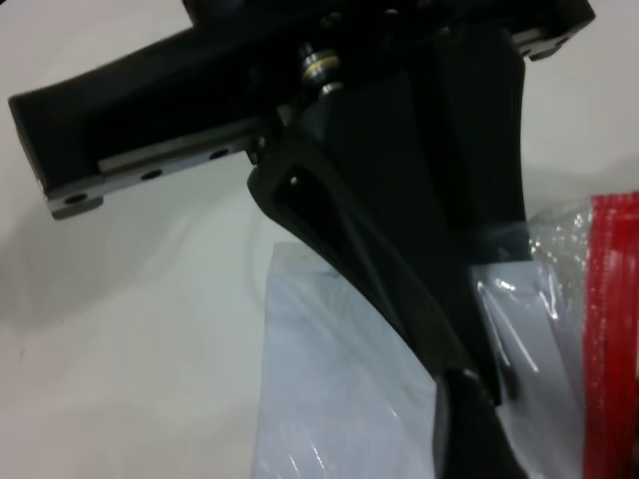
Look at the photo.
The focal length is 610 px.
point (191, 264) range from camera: 14.4 in
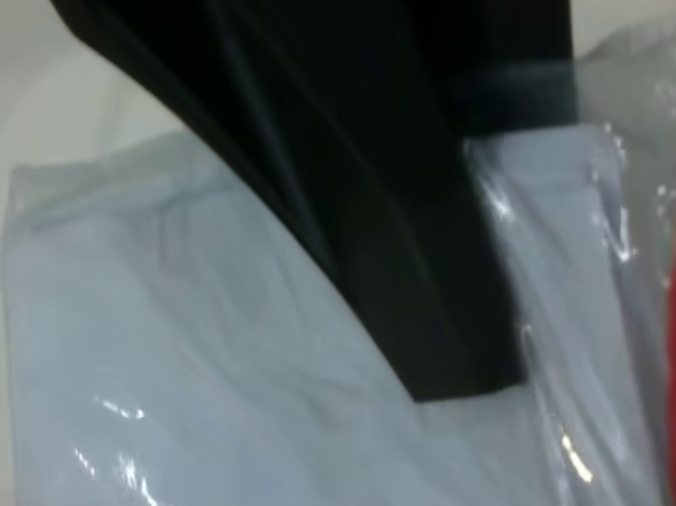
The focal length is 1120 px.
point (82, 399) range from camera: 11.6 in
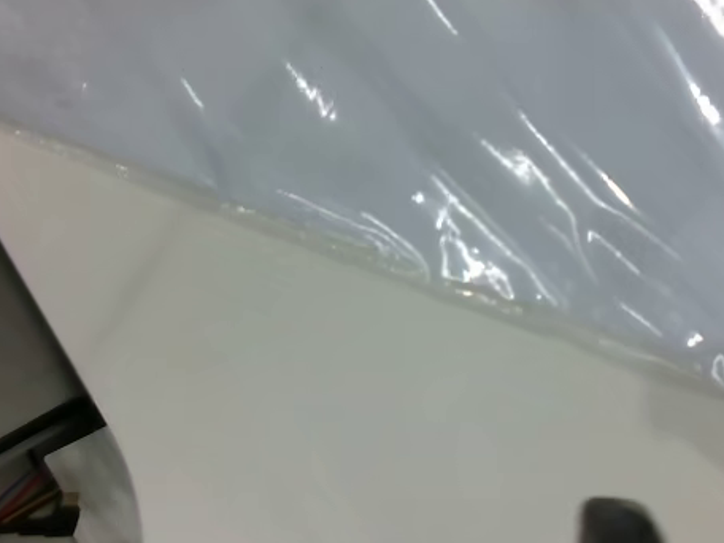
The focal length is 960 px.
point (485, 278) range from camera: 7.0 in
